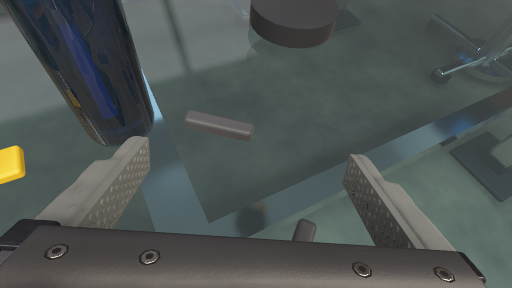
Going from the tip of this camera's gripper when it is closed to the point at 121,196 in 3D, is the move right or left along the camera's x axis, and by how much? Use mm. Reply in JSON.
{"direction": "left", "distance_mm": 55}

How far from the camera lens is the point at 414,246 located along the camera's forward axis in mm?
99

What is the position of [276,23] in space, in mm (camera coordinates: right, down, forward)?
(23, -137, 327)

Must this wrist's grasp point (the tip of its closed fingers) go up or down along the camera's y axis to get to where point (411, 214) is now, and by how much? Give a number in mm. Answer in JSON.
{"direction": "down", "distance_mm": 18}

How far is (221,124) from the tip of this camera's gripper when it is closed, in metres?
0.087

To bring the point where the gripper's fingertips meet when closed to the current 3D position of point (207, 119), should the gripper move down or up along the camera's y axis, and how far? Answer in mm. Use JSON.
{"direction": "up", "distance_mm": 30}

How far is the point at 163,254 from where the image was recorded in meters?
0.068

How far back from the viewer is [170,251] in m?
0.069

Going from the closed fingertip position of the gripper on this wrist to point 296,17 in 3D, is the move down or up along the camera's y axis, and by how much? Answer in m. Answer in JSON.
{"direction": "up", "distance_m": 0.155}

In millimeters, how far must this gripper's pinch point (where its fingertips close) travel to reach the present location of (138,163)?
58

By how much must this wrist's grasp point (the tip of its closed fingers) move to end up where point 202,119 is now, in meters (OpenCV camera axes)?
(-0.042, -0.030, 0.080)

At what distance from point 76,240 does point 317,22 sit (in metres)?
0.331

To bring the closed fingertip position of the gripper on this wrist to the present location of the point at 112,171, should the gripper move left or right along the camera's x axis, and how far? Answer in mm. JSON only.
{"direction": "left", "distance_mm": 57}

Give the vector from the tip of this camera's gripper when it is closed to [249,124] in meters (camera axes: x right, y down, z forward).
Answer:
(-0.002, -0.026, 0.082)

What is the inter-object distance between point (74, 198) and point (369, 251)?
0.321 feet

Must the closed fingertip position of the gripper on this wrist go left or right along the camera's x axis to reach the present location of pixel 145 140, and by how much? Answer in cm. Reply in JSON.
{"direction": "left", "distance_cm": 5.5}

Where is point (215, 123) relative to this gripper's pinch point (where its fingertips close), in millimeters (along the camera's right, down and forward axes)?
(-31, -27, 79)

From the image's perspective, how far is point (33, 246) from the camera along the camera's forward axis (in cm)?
6.6

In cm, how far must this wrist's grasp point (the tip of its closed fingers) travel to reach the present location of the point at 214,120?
9.2

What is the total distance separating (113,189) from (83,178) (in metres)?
0.012
